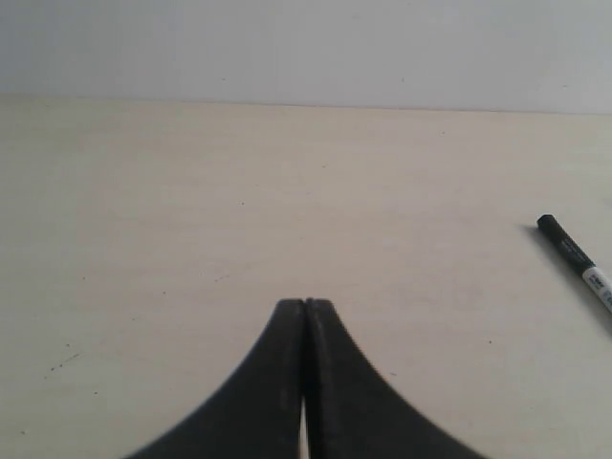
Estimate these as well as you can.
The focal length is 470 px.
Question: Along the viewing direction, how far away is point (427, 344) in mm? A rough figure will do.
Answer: 337

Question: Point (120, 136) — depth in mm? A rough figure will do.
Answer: 560

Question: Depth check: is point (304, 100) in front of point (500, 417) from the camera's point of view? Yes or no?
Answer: No

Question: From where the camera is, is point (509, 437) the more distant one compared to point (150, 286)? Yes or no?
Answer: No

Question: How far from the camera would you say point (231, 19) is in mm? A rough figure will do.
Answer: 595

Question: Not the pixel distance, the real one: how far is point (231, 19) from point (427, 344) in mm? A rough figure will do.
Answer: 459

